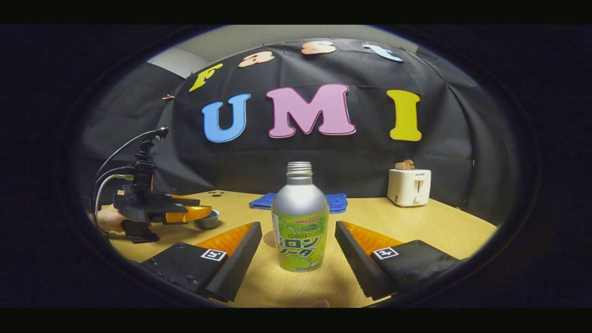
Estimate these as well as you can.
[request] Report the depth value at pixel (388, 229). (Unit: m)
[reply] 0.263
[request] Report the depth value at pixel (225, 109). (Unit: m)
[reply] 0.570
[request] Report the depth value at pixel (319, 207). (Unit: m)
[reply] 0.150
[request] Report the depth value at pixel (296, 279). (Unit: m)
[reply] 0.143
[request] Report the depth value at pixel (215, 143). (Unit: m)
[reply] 0.631
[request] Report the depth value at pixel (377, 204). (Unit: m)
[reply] 0.459
